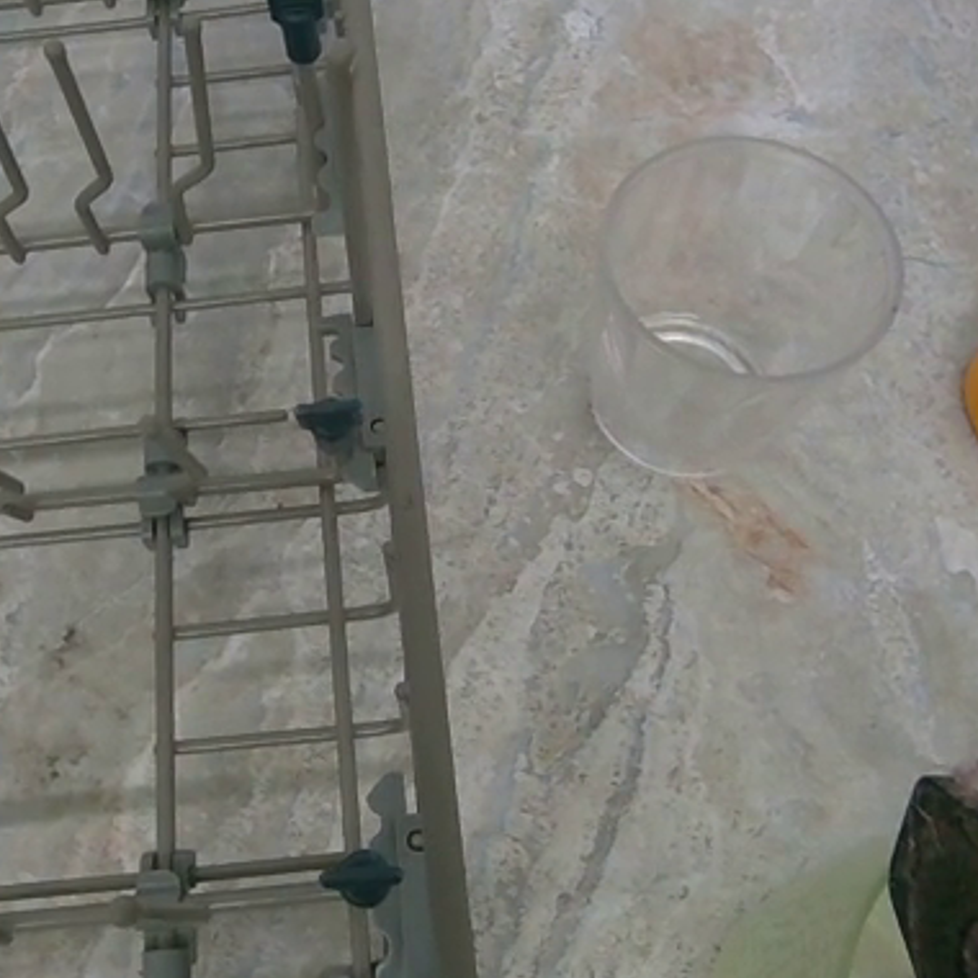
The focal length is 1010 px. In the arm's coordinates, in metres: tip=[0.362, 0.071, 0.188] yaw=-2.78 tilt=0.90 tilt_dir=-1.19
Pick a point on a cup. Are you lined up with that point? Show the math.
Cup: pixel (747, 286)
Where the gripper would land if it went straight down: (420, 888)
Offset right in the picture ~ 0.105 m
Offset up in the picture ~ 0.178 m
Picture right, in the arm's axes = (cos(yaw), sin(yaw)) = (cos(-2.78), sin(-2.78)) = (-0.935, -0.354)
Picture up, in the arm's axes = (-sin(yaw), cos(yaw)) = (0.354, -0.935)
Move = offset right * picture right + offset up * picture up = 0.105 * (-0.935, -0.354) + 0.178 * (0.354, -0.935) = (-0.035, -0.204) m
New position = tip + move = (0.362, 0.071) + (-0.035, -0.204) = (0.327, -0.133) m
Length of the move = sqrt((-0.035)**2 + (-0.204)**2) = 0.207 m
Lined up (within 0.02 m)? 0.207 >= 0.02, so no
